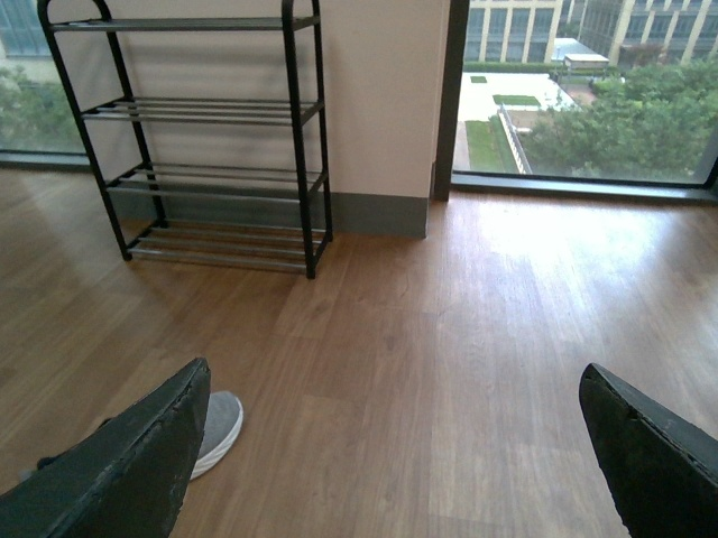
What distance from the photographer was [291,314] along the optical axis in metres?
0.934

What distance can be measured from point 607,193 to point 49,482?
1.569m

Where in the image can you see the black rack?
(212, 113)

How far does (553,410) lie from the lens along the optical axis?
714 mm

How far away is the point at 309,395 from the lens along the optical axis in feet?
2.458

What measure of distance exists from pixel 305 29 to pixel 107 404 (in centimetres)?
84.2

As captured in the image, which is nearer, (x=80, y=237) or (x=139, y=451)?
(x=139, y=451)

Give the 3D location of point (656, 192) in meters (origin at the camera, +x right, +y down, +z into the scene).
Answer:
(0.921, -0.255, 1.372)

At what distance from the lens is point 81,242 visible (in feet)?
3.925

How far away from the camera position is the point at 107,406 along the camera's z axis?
0.738 meters

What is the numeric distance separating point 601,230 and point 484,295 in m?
0.512

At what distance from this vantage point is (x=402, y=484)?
61.6 cm

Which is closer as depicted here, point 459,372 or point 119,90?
point 459,372

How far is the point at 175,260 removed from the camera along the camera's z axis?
3.674ft

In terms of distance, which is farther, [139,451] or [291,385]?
[291,385]

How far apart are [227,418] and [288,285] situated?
0.389 metres

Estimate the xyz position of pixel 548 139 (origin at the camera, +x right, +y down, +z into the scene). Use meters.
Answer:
(0.581, -0.417, 1.371)

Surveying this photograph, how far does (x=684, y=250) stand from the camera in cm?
114.6
